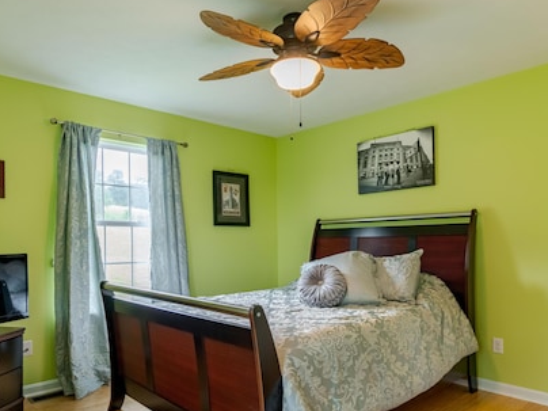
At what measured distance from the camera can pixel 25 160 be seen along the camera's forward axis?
306 centimetres

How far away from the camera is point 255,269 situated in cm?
460

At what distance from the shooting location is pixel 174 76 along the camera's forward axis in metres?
3.10

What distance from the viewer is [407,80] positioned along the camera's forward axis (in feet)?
10.7

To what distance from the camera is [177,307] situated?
2288 millimetres

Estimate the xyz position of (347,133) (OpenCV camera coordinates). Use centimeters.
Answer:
(74, -71, 420)

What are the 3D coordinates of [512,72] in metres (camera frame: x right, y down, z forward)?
(1.76, -0.98, 3.17)

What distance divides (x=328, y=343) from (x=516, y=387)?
199 centimetres

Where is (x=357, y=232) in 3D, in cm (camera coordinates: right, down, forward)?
(78, 27, 389)

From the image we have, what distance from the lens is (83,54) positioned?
8.92ft

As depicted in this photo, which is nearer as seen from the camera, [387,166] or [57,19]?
[57,19]

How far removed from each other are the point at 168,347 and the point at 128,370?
669 millimetres

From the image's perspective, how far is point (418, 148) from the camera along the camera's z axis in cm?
364

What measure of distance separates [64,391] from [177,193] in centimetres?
189

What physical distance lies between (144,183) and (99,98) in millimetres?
830

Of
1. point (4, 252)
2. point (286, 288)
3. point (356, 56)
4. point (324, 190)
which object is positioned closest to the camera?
point (356, 56)

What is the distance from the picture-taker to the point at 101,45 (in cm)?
260

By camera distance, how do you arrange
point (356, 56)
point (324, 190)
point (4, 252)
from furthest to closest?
1. point (324, 190)
2. point (4, 252)
3. point (356, 56)

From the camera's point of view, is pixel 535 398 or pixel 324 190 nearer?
pixel 535 398

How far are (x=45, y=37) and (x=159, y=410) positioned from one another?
2352mm

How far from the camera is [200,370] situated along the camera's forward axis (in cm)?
202

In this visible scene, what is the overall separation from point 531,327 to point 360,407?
5.83ft

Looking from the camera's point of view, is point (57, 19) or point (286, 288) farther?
point (286, 288)
